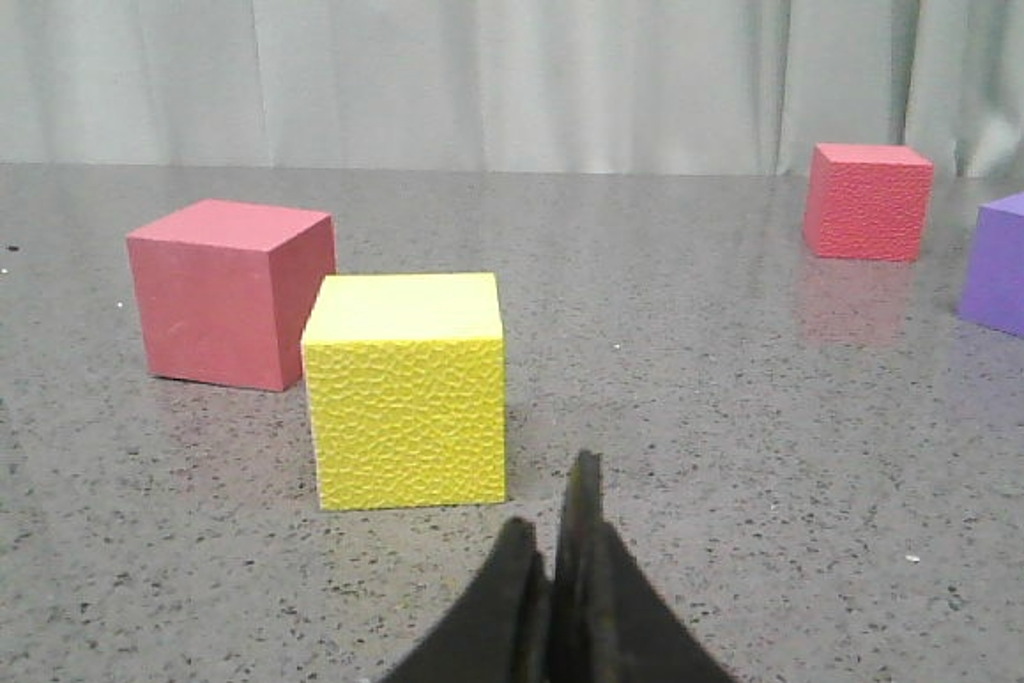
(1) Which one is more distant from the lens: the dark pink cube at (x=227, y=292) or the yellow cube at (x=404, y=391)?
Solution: Probably the dark pink cube.
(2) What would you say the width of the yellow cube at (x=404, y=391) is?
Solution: Just about 0.059 m.
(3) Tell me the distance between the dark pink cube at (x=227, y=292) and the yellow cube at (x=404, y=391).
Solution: Around 0.120 m, point to point.
